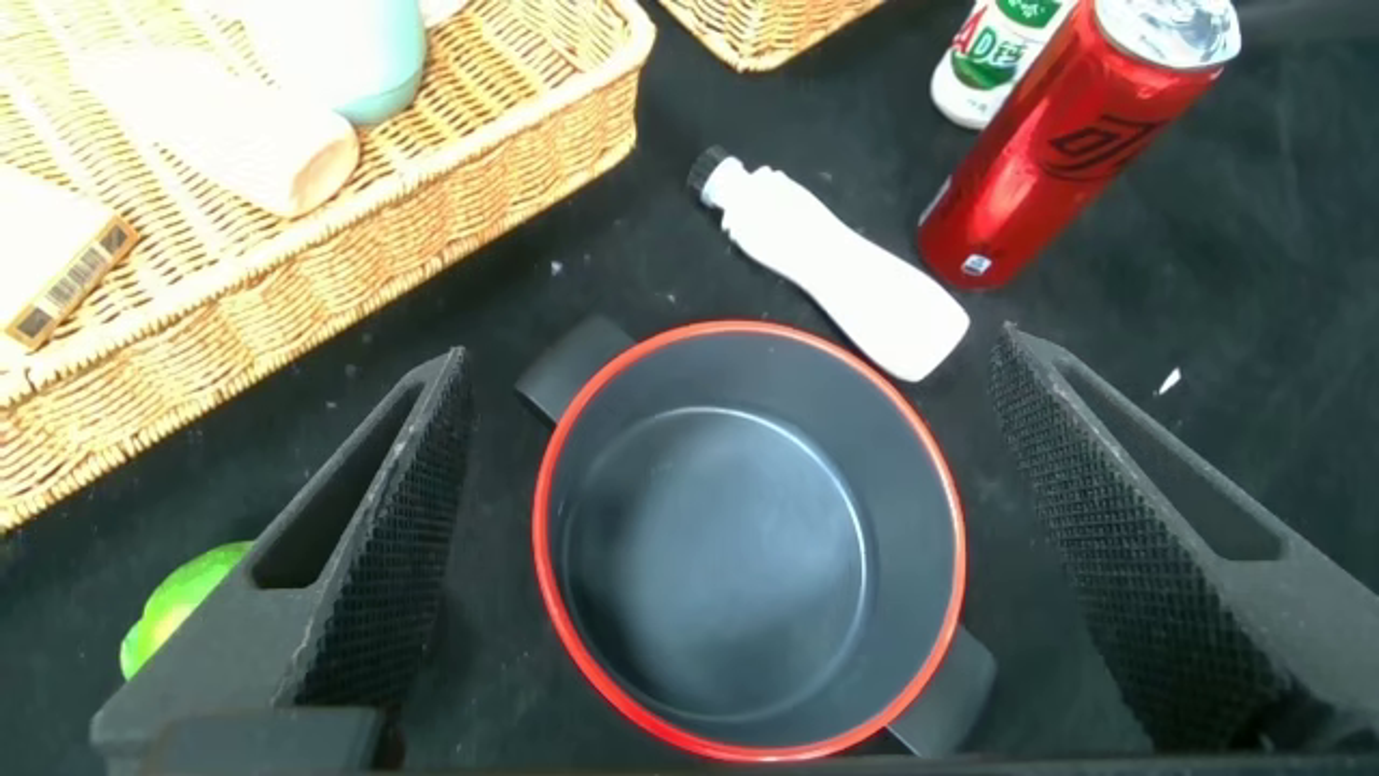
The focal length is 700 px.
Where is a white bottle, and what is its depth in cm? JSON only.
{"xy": [884, 300], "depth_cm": 31.6}
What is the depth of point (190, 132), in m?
0.291
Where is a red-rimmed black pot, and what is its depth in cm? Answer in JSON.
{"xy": [748, 550], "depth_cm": 29.3}
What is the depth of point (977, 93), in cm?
38.6
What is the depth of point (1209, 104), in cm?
45.6
